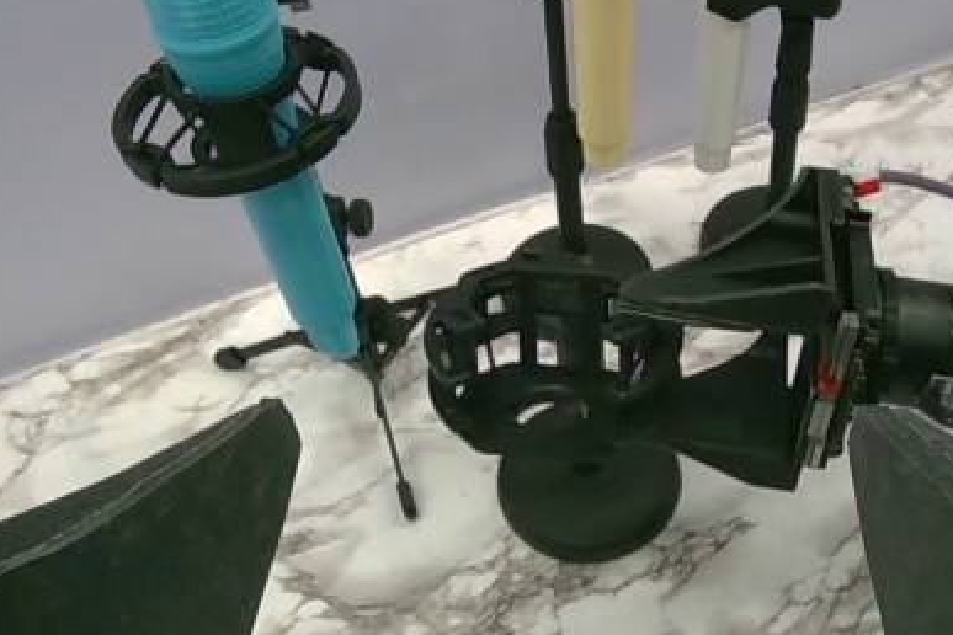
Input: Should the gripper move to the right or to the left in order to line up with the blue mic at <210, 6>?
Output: left
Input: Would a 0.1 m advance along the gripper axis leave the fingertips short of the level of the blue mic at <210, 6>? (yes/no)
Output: yes
